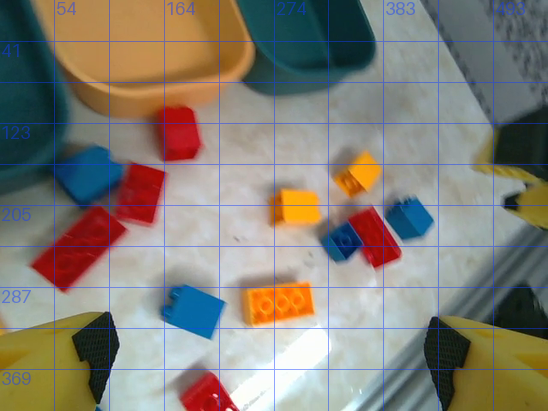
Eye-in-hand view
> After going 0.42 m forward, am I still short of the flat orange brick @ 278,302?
Nope
